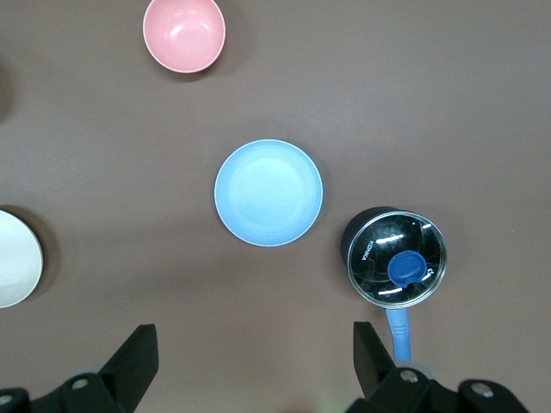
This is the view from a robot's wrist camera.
Q: Tell me the distance from the viewpoint to point 484,362.
A: 69 centimeters
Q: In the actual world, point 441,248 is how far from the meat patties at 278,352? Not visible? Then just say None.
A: None
Q: What's the depth of the blue plate in this frame? Not visible? Then just say None.
A: 63 centimeters
